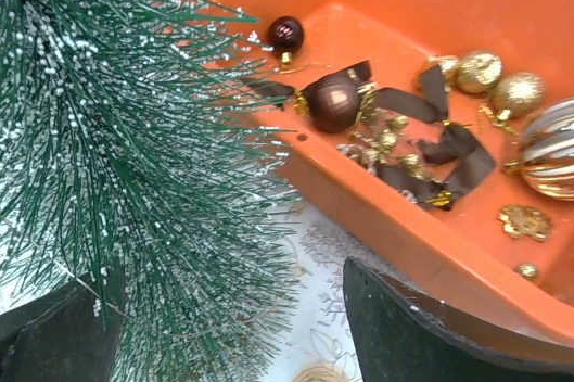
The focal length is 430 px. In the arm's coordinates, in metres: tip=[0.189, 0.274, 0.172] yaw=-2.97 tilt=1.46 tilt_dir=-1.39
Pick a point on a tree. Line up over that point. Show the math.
Tree: at (72, 135)
Going straight down, the gripper lands at: (252, 376)
Error right in the picture ≈ -0.040 m
Error up in the picture ≈ 0.018 m
Picture right, in the arm's axes = (cos(yaw), sin(yaw)) = (cos(-2.97), sin(-2.97)) = (-0.985, -0.171)
Picture up, in the arm's axes = (-sin(yaw), cos(yaw)) = (0.171, -0.985)
Move = error right * picture right + error up * picture up = -0.040 * (-0.985, -0.171) + 0.018 * (0.171, -0.985) = (0.042, -0.011) m
New position = tip + move = (0.189, 0.274) + (0.042, -0.011) = (0.231, 0.263) m
Distance to move = sqrt(0.042^2 + (-0.011)^2) = 0.043 m
Lined up already (within 0.02 m)? 0.043 >= 0.02, so no
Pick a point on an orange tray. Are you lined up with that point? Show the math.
Orange tray: at (385, 8)
Going straight down, the gripper lands at: (252, 376)
Error right in the picture ≈ 0.148 m
Error up in the picture ≈ 0.348 m
Picture right, in the arm's axes = (cos(yaw), sin(yaw)) = (cos(-2.97), sin(-2.97)) = (-0.985, -0.171)
Picture up, in the arm's axes = (-sin(yaw), cos(yaw)) = (0.171, -0.985)
Move = error right * picture right + error up * picture up = 0.148 * (-0.985, -0.171) + 0.348 * (0.171, -0.985) = (-0.086, -0.368) m
New position = tip + move = (0.189, 0.274) + (-0.086, -0.368) = (0.103, -0.094) m
Distance to move = sqrt((-0.086)^2 + (-0.368)^2) = 0.378 m
Lined up (within 0.02 m)? 0.378 >= 0.02, so no
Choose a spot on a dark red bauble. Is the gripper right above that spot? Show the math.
Dark red bauble: at (287, 33)
Going straight down, the gripper lands at: (252, 376)
Error right in the picture ≈ 0.043 m
Error up in the picture ≈ 0.301 m
Picture right, in the arm's axes = (cos(yaw), sin(yaw)) = (cos(-2.97), sin(-2.97)) = (-0.985, -0.171)
Picture up, in the arm's axes = (-sin(yaw), cos(yaw)) = (0.171, -0.985)
Move = error right * picture right + error up * picture up = 0.043 * (-0.985, -0.171) + 0.301 * (0.171, -0.985) = (0.009, -0.304) m
New position = tip + move = (0.189, 0.274) + (0.009, -0.304) = (0.198, -0.030) m
Distance to move = sqrt(0.009^2 + (-0.304)^2) = 0.304 m
Lined up (within 0.02 m)? 0.304 >= 0.02, so no
